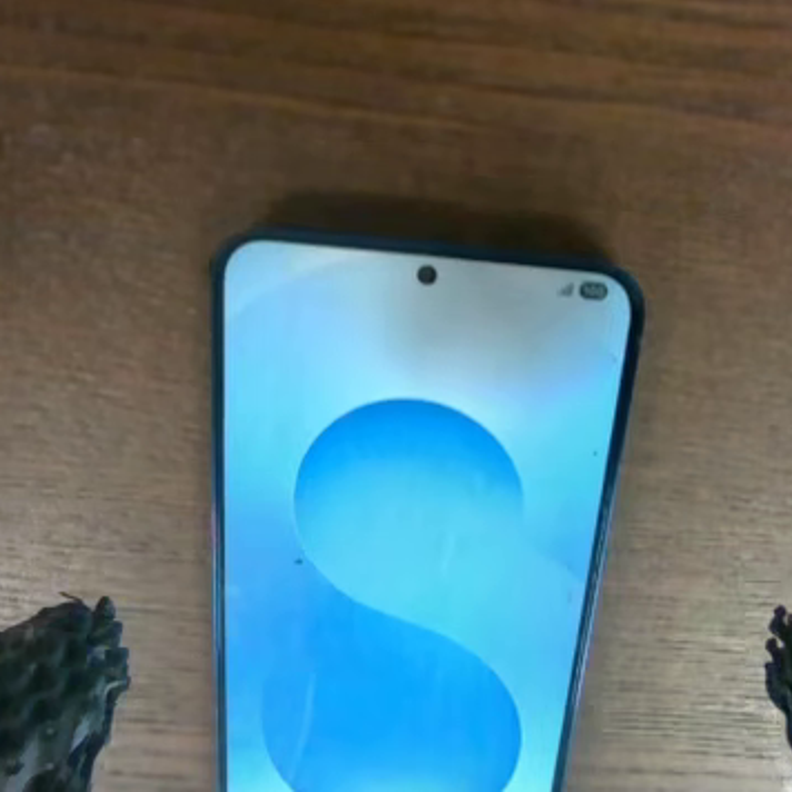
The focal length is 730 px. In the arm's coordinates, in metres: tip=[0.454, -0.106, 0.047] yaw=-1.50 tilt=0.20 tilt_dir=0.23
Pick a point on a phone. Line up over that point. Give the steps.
Phone: at (423, 365)
Where the gripper would land: (464, 509)
Error right in the image ≈ -0.007 m
Error up in the image ≈ 0.028 m
Image right, in the arm's axes = (cos(yaw), sin(yaw)) = (cos(-1.50), sin(-1.50)) = (0.071, -0.997)
Image up, in the arm's axes = (-sin(yaw), cos(yaw)) = (0.997, 0.071)
Move = error right × image right + error up × image up = -0.007 × (0.071, -0.997) + 0.028 × (0.997, 0.071) = (0.027, 0.009) m
Goal = tip + move = (0.454, -0.106) + (0.027, 0.009) = (0.481, -0.097) m
Distance to move = √(0.027² + 0.009²) = 0.028 m
Already lined up (within 0.02 m)? 0.028 ≥ 0.02, so no
